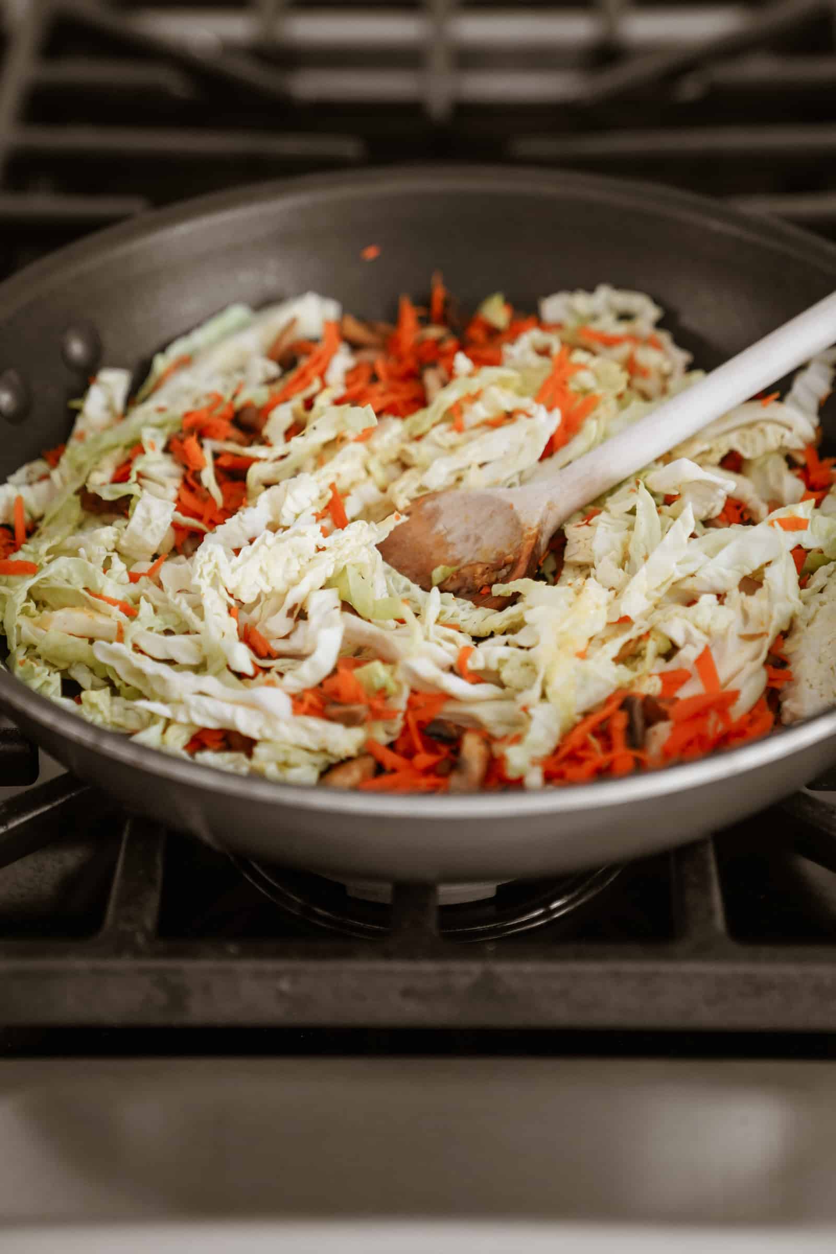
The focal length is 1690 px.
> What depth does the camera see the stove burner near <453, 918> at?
Estimated at 55.1cm.
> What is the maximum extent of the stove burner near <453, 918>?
It's about 11.8cm long.
